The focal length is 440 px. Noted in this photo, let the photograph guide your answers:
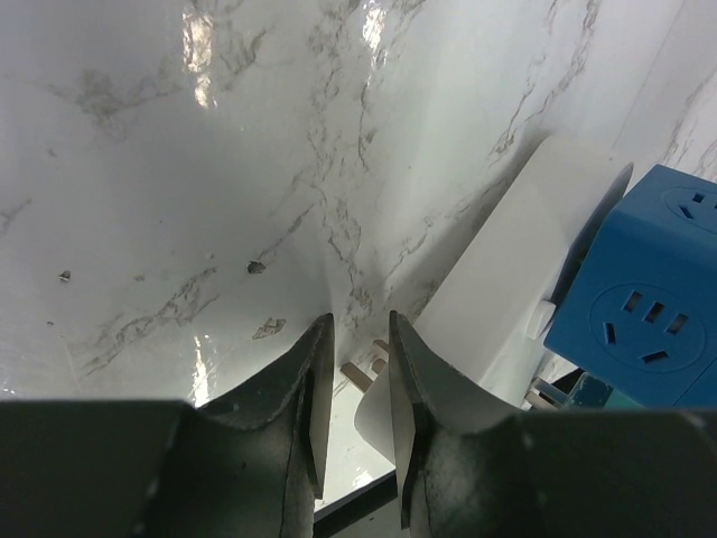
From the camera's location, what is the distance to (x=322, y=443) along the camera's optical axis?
0.12 metres

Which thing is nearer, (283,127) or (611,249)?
(283,127)

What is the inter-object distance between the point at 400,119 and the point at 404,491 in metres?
0.10

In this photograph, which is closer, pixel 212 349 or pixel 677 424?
pixel 677 424

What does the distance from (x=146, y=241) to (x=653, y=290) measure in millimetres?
142

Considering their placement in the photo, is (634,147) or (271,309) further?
(634,147)

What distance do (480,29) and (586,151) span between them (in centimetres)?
6.1

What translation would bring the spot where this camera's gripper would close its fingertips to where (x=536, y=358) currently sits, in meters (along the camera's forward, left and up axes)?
(0.032, -0.073, -0.018)

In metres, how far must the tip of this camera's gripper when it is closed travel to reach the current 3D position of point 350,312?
0.009

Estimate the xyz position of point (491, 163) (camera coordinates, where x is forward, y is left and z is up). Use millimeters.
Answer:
(158, -46, 39)

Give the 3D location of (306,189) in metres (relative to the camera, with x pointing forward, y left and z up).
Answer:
(0.118, 0.016, 0.022)

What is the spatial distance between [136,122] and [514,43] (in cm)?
11.0

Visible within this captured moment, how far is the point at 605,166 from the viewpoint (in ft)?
0.49

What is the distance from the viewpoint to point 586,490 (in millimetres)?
30

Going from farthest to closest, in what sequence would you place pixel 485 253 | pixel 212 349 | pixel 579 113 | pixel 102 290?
pixel 579 113
pixel 485 253
pixel 212 349
pixel 102 290

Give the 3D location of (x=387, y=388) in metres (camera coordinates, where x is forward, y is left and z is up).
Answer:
(0.154, -0.008, -0.041)

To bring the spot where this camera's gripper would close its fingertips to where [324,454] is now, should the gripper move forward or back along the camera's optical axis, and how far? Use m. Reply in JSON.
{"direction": "back", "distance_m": 0.023}

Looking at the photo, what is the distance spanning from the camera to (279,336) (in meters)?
0.14

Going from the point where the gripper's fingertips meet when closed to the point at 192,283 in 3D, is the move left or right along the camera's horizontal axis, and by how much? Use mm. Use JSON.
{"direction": "left", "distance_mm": 43}

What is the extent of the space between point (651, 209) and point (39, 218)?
16.8cm

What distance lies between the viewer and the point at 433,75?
0.400 feet

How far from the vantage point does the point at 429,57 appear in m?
0.12

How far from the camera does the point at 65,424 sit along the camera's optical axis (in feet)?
0.11

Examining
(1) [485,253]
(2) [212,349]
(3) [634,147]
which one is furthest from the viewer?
(3) [634,147]

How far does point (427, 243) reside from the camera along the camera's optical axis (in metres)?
0.16

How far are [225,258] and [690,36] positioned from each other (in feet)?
0.71

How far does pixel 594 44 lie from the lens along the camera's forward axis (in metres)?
0.16
